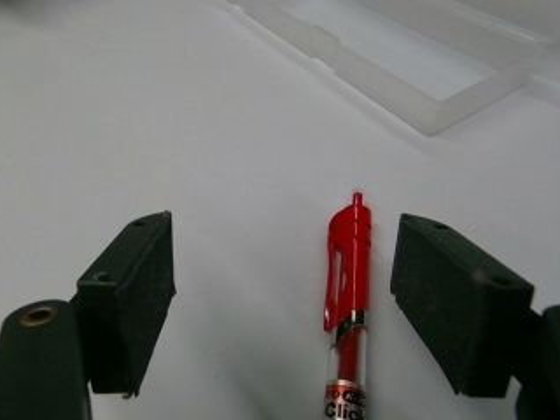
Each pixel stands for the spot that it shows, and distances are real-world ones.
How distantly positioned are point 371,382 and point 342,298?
0.090 ft

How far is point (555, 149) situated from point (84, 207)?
21.8 cm

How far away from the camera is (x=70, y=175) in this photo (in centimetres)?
18.7

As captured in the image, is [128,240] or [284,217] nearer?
[128,240]

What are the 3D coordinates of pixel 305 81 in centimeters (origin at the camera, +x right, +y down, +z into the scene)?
(1.4, -7.6, 22.5)

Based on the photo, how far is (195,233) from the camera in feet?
0.53

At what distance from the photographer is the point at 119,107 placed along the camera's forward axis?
22.0cm

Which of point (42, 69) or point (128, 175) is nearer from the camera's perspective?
point (128, 175)

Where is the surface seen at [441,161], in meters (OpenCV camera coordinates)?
(0.074, -0.022, 0.181)

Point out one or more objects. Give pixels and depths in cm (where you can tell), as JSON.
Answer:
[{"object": "open clear plastic case", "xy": [419, 60]}, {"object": "red retractable pen", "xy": [345, 289], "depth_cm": 13.5}, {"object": "white tabletop", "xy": [51, 132], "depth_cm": 21.0}]

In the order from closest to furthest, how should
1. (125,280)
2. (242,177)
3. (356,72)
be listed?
1. (125,280)
2. (242,177)
3. (356,72)

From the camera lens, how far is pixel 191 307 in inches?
5.53

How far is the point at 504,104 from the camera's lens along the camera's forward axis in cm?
20.3

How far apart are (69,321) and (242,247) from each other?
3.85 inches

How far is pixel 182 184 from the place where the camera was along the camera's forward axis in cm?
17.9

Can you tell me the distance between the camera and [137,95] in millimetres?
227

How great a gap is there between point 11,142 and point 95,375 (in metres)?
0.20

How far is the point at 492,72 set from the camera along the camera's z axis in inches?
8.67
